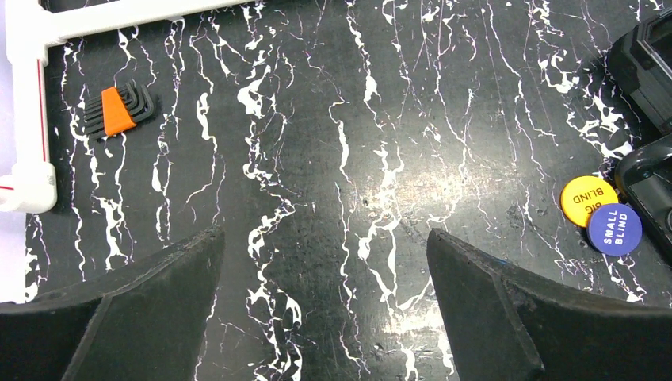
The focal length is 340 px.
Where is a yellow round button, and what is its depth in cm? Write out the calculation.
Pixel: (589, 192)
Edges: (565, 213), (606, 182)
Size in pixels = √((606 - 565)² + (213 - 182)²) = 51 px
True size ≈ 4.9 cm
Distance from the camera = focal length × true size / size in pixels = 340 × 4.9 / 51 = 32.7 cm
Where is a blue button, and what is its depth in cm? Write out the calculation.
Pixel: (614, 224)
Edges: (588, 229), (642, 229)
Size in pixels = 642 - 588 = 54 px
True size ≈ 4.8 cm
Distance from the camera = focal length × true size / size in pixels = 340 × 4.8 / 54 = 30.2 cm
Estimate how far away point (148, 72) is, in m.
0.375
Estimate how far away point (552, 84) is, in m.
0.337
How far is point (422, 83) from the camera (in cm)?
34.8
